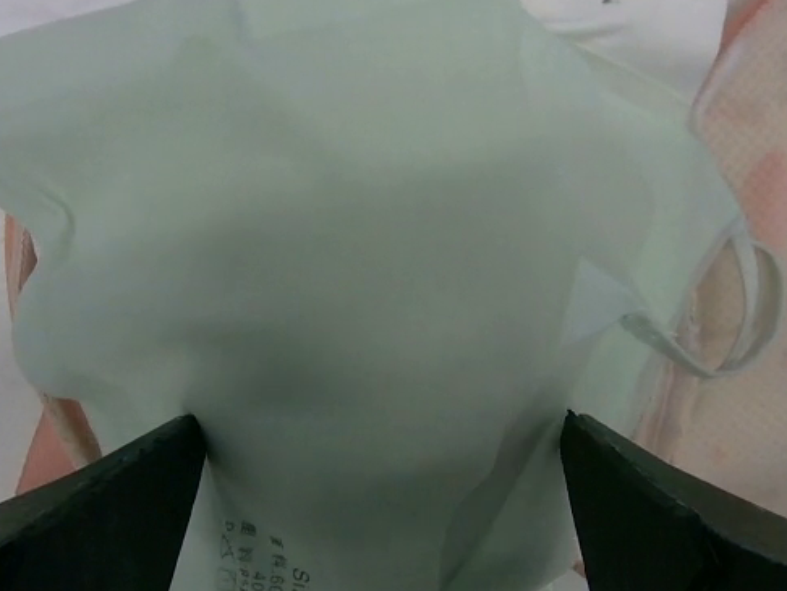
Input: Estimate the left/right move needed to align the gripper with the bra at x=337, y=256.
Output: left 10 mm
